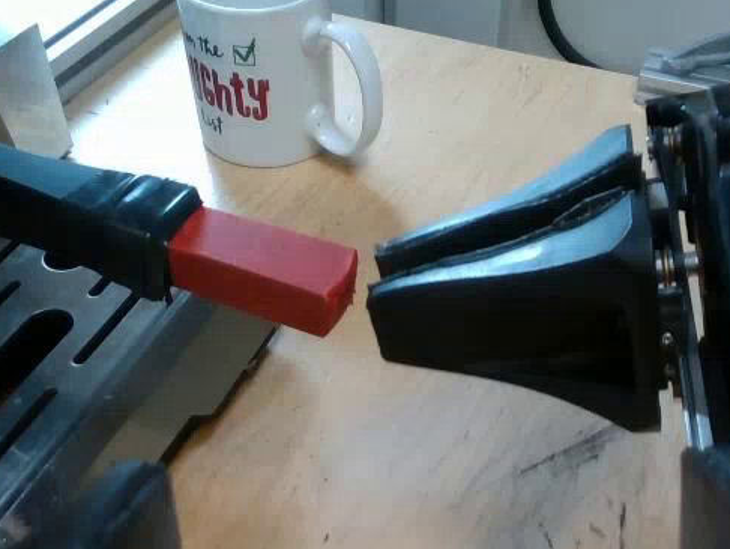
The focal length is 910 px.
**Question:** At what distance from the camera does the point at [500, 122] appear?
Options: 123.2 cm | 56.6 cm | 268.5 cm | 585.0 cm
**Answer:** 56.6 cm

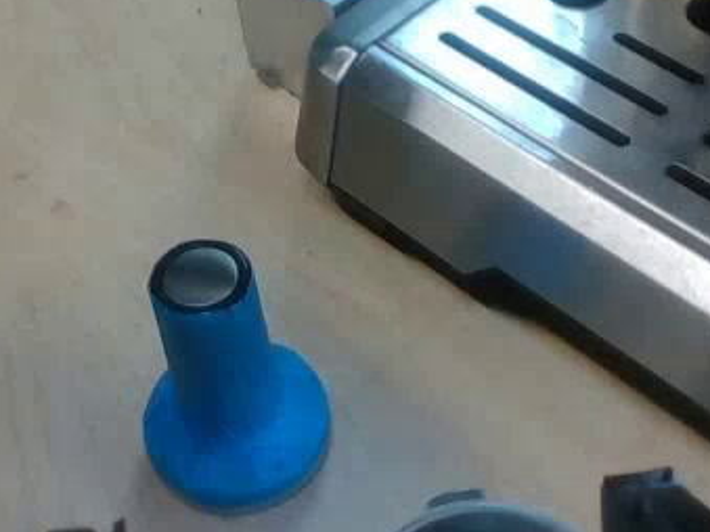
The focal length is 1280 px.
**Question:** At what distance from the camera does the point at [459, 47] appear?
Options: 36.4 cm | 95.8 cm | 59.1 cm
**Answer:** 36.4 cm

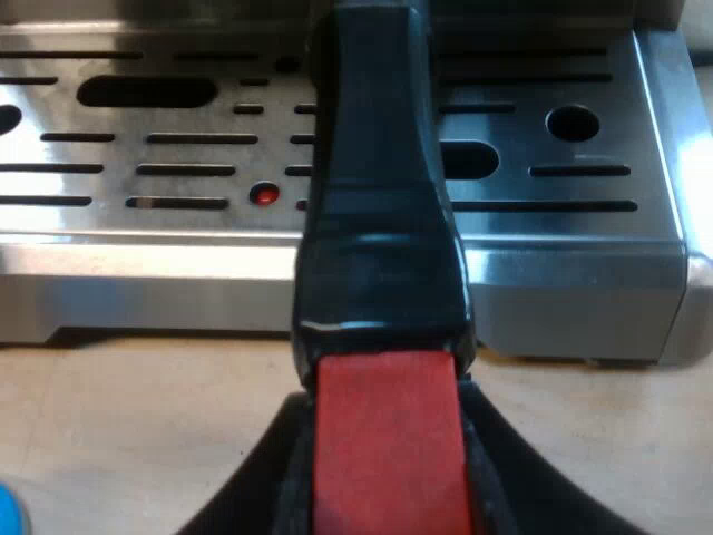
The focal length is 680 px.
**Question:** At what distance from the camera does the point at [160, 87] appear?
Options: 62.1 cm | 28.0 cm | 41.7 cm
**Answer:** 28.0 cm

